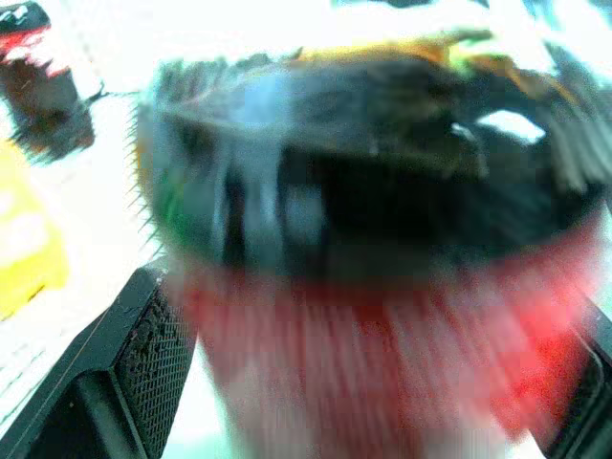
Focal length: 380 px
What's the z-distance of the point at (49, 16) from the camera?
28.7cm
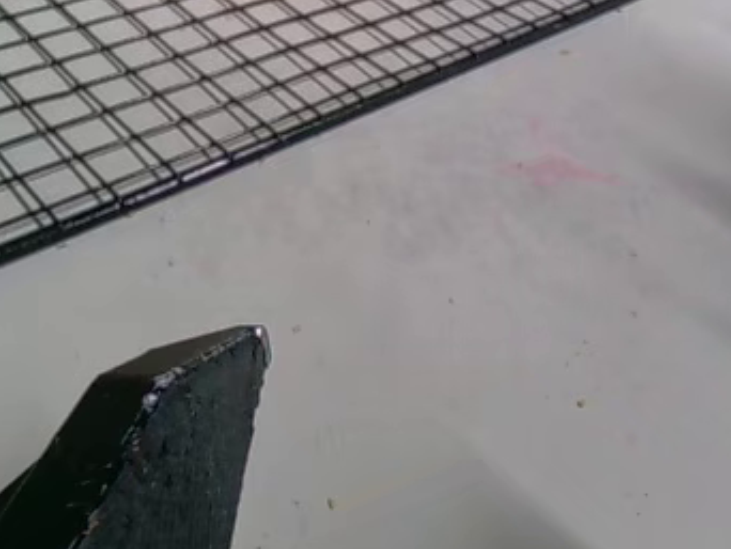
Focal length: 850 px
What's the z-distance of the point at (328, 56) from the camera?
22.5cm
